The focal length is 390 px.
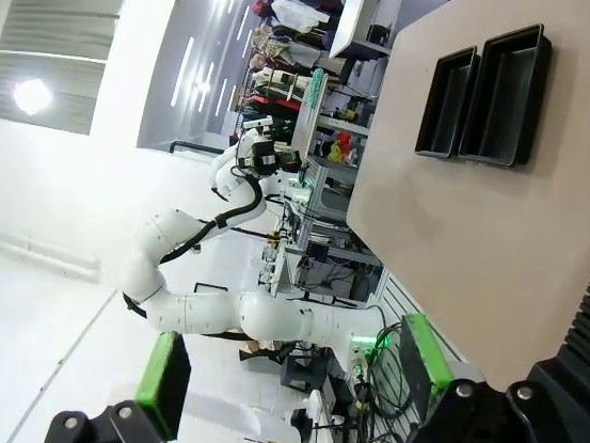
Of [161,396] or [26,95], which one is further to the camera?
[26,95]

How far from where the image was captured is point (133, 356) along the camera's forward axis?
3.418 metres

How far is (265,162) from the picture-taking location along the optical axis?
958 millimetres

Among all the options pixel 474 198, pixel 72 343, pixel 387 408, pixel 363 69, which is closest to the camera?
pixel 474 198

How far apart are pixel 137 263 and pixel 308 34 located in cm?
490.9

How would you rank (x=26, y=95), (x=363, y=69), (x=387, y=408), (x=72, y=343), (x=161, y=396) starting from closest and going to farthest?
(x=161, y=396) → (x=387, y=408) → (x=26, y=95) → (x=72, y=343) → (x=363, y=69)

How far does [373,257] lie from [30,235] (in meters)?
4.164

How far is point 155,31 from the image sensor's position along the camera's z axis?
3722 mm

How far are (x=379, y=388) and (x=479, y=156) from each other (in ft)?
2.206

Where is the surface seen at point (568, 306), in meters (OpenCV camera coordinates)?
(0.257, 0.080, 0.294)

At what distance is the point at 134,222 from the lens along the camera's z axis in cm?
422.8

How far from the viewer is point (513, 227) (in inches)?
16.03

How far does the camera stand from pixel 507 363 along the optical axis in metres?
0.357

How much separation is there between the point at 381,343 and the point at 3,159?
496.4cm

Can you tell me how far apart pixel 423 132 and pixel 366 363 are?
2.043 feet

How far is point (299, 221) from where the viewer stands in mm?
2773

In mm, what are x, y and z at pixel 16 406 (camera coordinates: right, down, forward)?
(-2220, 1427, 2228)

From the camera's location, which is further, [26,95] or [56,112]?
[56,112]

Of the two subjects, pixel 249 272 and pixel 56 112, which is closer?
pixel 249 272

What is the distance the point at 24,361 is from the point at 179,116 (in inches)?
151.96

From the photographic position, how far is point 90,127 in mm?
3915

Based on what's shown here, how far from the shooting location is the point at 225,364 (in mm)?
3803

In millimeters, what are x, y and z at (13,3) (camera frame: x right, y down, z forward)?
(-3516, -2704, 3301)
